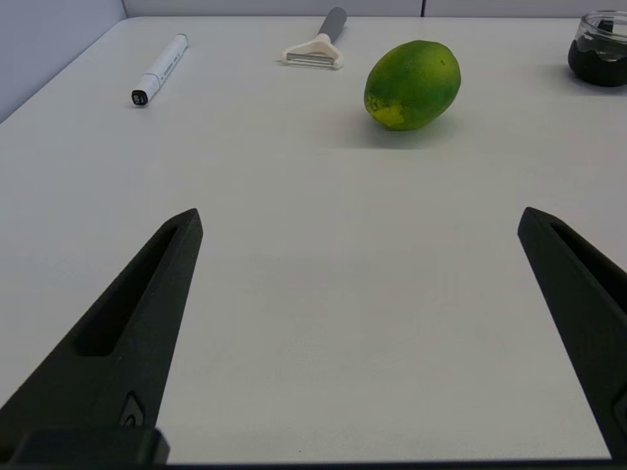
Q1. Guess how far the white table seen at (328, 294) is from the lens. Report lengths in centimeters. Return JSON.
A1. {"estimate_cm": 22.3}

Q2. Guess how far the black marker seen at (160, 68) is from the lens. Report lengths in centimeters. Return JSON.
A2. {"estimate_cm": 43.1}

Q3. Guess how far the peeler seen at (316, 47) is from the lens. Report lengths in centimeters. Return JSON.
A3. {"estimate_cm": 45.7}

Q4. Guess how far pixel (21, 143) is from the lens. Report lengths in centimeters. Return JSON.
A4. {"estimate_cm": 35.5}

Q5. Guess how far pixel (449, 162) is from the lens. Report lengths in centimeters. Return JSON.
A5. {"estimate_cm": 30.9}

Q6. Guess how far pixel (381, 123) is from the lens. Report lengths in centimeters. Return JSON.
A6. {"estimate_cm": 32.8}

